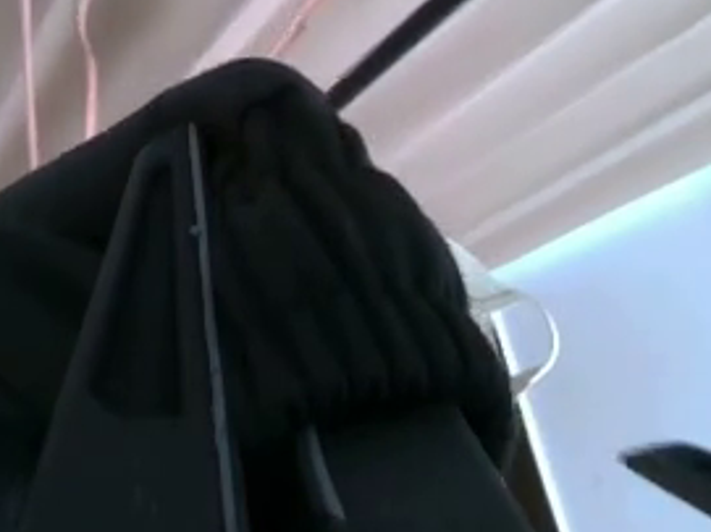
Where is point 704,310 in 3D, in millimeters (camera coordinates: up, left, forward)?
(-66, -550, 1567)

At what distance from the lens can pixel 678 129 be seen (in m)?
1.419

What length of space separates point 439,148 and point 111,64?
0.538 m

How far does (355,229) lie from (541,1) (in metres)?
0.935

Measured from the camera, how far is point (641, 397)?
164.8 centimetres

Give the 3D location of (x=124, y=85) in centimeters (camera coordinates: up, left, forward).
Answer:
(20.6, 26.0, 94.1)

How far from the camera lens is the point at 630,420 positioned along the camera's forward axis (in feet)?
5.446

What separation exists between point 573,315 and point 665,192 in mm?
286

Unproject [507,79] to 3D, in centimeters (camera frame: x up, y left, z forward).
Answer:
(23.4, -18.3, 112.4)

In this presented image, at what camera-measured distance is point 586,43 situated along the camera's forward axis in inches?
42.91

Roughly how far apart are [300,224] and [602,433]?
5.477 feet

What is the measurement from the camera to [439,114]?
1179mm

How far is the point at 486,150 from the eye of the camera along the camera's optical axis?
1.341 meters

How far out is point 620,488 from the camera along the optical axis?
167.4 centimetres

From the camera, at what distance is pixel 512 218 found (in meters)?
1.638

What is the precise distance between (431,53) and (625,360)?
32.69 inches

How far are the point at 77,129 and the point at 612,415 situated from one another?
111.7 centimetres

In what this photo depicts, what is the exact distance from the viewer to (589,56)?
1127mm
